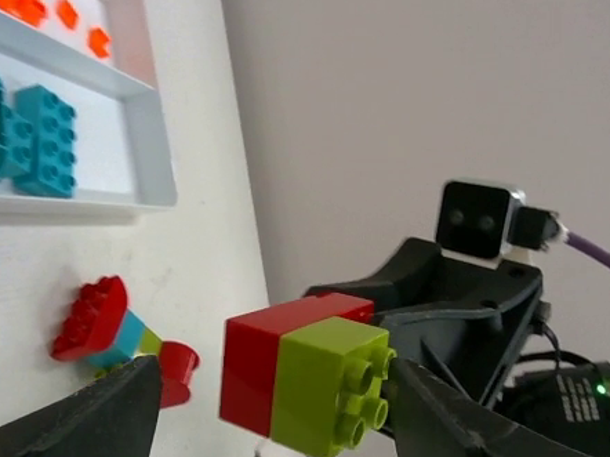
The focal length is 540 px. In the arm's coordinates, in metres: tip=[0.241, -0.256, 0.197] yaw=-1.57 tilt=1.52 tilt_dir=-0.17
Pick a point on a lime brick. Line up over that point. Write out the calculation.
Lime brick: at (334, 359)
Where the gripper would land: (281, 367)
Gap right in the picture ≈ -0.004 m
Gap up in the picture ≈ -0.001 m
Picture right, in the arm's axes = (cos(yaw), sin(yaw)) = (cos(-1.57), sin(-1.57)) = (0.001, -1.000)
Picture up, in the arm's axes = (-sin(yaw), cos(yaw)) = (1.000, 0.001)
Move = gap right * picture right + gap up * picture up = -0.004 * (0.001, -1.000) + (-0.001) * (1.000, 0.001) = (-0.001, 0.004) m
Goal = tip + move = (0.241, -0.256) + (-0.001, 0.004) = (0.240, -0.252) m
Distance to move = sqrt((-0.001)^2 + 0.004^2) = 0.004 m
Already lined up (within 0.02 m)? 0.004 < 0.02, so yes
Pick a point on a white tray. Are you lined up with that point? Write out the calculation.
White tray: at (123, 152)
Where the gripper would land: (281, 367)
Gap right in the picture ≈ 0.138 m (measured parallel to the ground, though from here the point appears left of the landing spot)
Gap up in the picture ≈ 0.275 m
Picture right, in the arm's axes = (cos(yaw), sin(yaw)) = (cos(-1.57), sin(-1.57)) = (0.001, -1.000)
Picture up, in the arm's axes = (-sin(yaw), cos(yaw)) = (1.000, 0.001)
Move = gap right * picture right + gap up * picture up = 0.138 * (0.001, -1.000) + 0.275 * (1.000, 0.001) = (0.275, -0.138) m
Goal = tip + move = (0.241, -0.256) + (0.275, -0.138) = (0.516, -0.394) m
Distance to move = sqrt(0.275^2 + (-0.138)^2) = 0.308 m
Lined up (within 0.02 m)? 0.308 >= 0.02, so no
